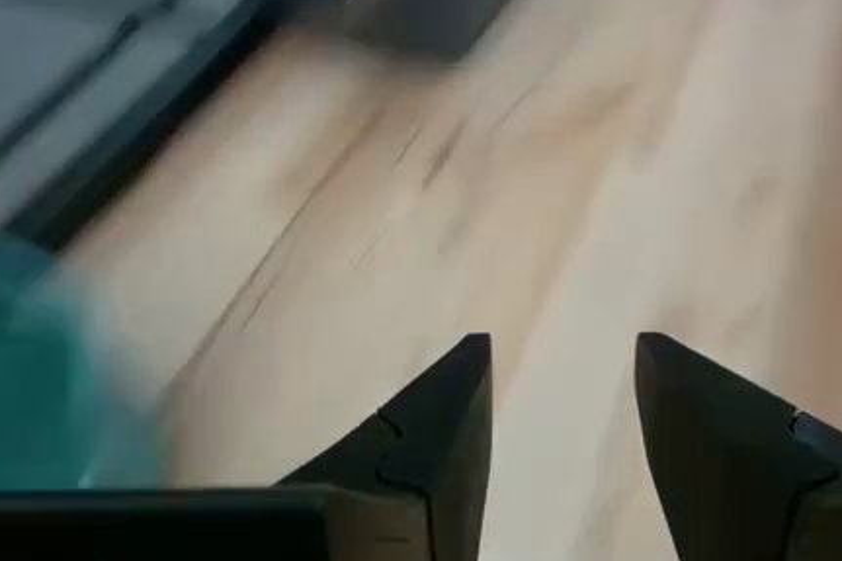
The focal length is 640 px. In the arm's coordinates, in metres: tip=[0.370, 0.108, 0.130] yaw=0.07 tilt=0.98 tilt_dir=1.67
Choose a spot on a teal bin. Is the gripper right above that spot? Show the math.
Teal bin: at (6, 415)
Going straight down, the gripper lands at: (552, 540)
Gap right in the image ≈ -0.218 m
Gap up in the image ≈ 0.047 m
Image right, in the arm's axes = (cos(yaw), sin(yaw)) = (cos(0.07), sin(0.07)) = (0.998, 0.070)
Image up, in the arm's axes = (-sin(yaw), cos(yaw)) = (-0.070, 0.998)
Move = gap right × image right + gap up × image up = -0.218 × (0.998, 0.070) + 0.047 × (-0.070, 0.998) = (-0.221, 0.032) m
New position = tip + move = (0.370, 0.108) + (-0.221, 0.032) = (0.149, 0.140) m
Distance to move = √((-0.221)² + 0.032²) = 0.223 m
Lined up (within 0.02 m)? 0.223 ≥ 0.02, so no
